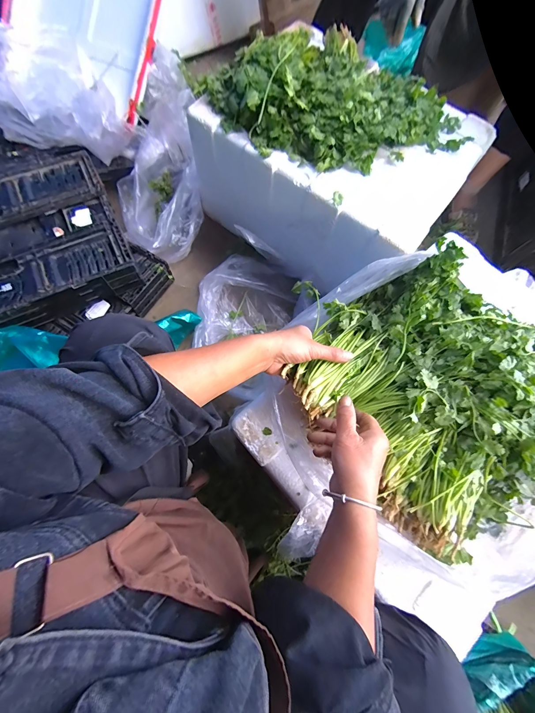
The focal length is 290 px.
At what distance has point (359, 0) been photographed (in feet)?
2.118

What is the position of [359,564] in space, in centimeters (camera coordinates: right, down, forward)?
(8.7, 19.6, 27.9)

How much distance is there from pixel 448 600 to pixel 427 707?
0.146 metres

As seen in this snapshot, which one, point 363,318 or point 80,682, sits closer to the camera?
point 80,682

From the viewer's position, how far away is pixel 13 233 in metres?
0.708

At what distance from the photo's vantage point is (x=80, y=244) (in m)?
0.682

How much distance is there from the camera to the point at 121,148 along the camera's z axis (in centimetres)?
84.5

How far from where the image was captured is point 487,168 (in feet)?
2.448

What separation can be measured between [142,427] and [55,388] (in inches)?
3.18

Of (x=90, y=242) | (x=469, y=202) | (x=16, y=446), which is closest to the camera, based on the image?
(x=16, y=446)

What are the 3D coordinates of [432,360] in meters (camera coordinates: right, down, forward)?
(0.231, 0.005, 0.414)

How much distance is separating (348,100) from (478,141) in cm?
29.3

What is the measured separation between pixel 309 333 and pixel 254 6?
4.644 ft

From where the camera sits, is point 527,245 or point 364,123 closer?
point 364,123

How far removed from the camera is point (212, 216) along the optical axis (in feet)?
2.909

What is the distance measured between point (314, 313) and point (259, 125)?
405 millimetres

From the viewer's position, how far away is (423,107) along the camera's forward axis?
0.550 metres

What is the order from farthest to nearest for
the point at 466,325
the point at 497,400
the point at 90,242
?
the point at 90,242
the point at 466,325
the point at 497,400

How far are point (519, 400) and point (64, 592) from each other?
19.36 inches

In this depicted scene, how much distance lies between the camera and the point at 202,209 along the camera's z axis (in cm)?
85.8

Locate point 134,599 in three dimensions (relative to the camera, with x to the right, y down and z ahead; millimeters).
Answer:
(-91, 166, 201)

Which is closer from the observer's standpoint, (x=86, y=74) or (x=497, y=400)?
(x=497, y=400)

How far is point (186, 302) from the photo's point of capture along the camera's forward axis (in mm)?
868
